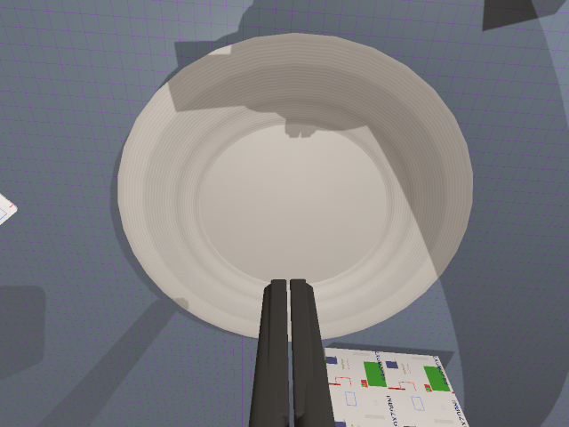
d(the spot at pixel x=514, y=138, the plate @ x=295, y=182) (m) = 0.13
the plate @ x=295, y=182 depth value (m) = 0.21
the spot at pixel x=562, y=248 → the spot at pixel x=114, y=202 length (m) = 0.32
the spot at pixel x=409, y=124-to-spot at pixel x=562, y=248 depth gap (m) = 0.06
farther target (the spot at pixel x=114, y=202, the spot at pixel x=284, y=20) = spot at pixel x=114, y=202
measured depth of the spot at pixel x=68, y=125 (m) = 0.19
